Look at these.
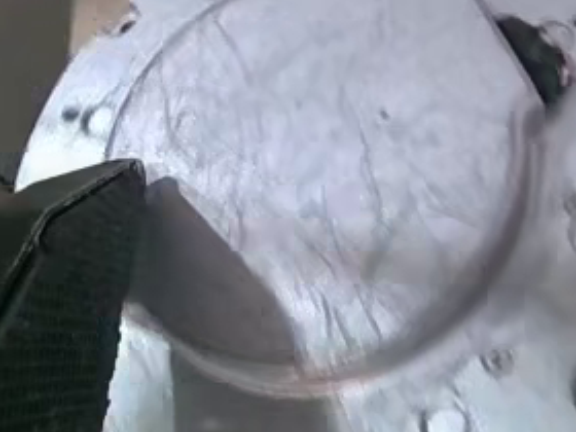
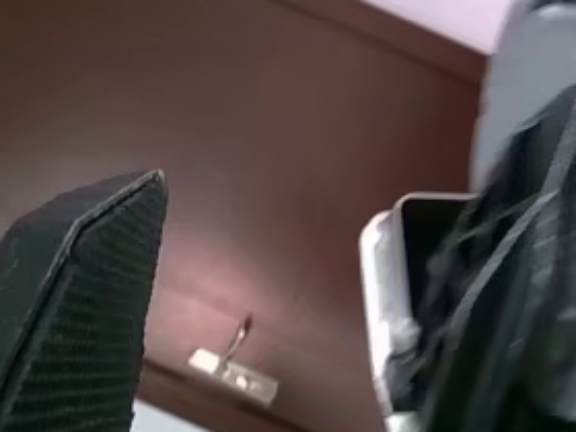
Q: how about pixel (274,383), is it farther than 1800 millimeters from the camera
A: nope
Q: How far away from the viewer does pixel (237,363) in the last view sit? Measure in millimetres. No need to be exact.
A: Estimated at 1357 millimeters.
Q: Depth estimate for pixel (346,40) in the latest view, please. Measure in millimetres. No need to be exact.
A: About 1398 millimeters from the camera.
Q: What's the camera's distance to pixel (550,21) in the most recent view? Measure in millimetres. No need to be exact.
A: Pixel (550,21) in the most recent view sits about 147 millimeters away.
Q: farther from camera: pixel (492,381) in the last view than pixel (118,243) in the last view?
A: yep
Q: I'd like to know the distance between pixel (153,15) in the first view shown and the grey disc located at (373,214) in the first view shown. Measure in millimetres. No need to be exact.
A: Just about 47 millimeters.
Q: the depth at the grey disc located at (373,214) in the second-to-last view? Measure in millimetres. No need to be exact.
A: It's about 97 millimeters away.
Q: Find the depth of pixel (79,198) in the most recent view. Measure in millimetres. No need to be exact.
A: It's 90 millimeters away.
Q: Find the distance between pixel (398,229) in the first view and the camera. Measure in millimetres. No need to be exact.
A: Around 96 millimeters.
